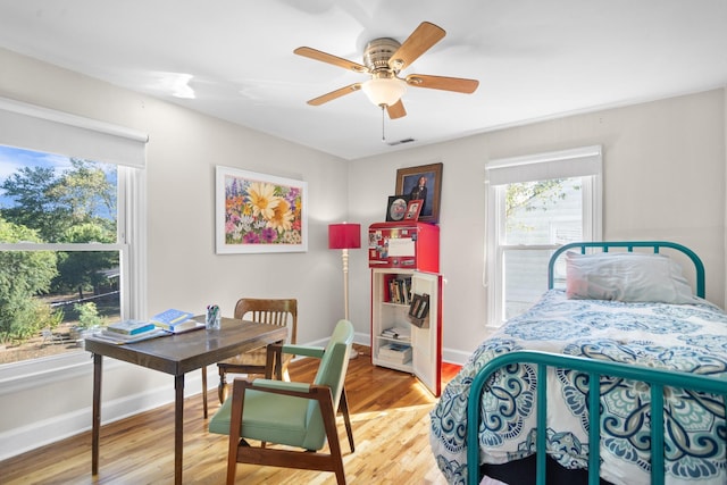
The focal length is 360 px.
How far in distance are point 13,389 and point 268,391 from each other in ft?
5.72

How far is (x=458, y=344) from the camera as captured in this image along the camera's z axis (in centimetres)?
372

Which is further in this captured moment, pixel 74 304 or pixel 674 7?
pixel 74 304

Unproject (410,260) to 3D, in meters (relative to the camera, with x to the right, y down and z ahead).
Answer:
(0.45, 0.18, 3.48)

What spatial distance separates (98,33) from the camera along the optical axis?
1928 mm

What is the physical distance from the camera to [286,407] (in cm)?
174

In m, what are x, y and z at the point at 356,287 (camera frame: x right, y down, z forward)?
(-0.09, 0.57, 4.50)

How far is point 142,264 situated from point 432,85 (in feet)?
7.67

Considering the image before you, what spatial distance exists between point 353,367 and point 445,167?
228cm

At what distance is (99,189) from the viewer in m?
2.53

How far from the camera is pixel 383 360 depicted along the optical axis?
12.0 ft

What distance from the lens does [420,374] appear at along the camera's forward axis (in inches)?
127

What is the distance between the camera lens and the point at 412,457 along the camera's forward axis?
210cm

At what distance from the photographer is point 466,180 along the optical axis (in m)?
3.68

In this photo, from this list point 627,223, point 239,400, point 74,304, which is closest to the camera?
point 239,400

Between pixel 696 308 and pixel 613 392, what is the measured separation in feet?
4.99

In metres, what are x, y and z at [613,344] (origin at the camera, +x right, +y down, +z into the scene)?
(0.84, 0.34, 1.21)

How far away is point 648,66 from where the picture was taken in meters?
2.28

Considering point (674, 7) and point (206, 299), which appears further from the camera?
point (206, 299)

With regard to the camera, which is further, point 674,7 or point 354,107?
point 354,107

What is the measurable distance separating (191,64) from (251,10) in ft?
2.38

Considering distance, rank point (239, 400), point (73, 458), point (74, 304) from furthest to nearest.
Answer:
point (74, 304), point (73, 458), point (239, 400)

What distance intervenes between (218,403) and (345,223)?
2.30 meters
